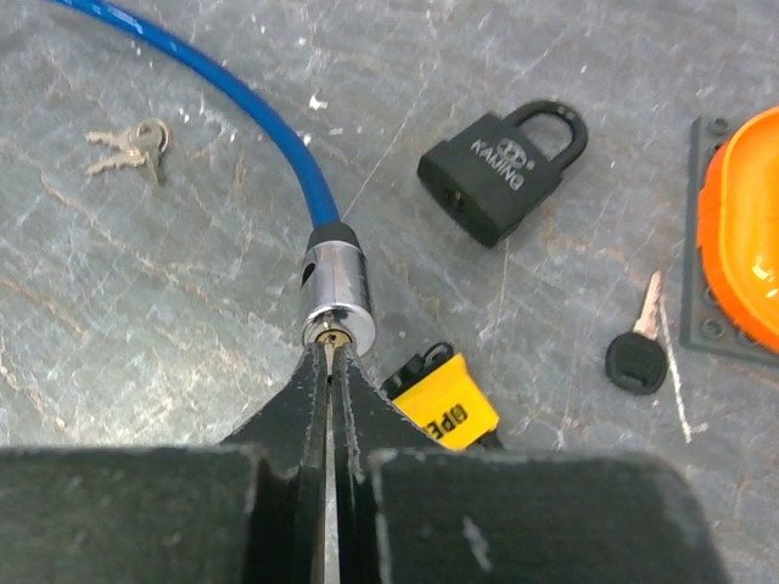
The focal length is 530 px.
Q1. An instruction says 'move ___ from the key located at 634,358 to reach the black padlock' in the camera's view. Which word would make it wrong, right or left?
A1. right

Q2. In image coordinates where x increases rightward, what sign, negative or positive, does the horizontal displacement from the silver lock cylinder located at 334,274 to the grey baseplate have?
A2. positive

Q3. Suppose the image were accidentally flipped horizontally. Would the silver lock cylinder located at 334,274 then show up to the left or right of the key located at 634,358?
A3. right

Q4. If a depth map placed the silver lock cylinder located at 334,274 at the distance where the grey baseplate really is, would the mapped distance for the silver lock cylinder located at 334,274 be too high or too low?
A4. too high

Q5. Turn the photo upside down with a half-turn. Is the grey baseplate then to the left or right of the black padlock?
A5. left

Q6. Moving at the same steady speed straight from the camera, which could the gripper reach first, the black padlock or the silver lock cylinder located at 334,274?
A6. the silver lock cylinder

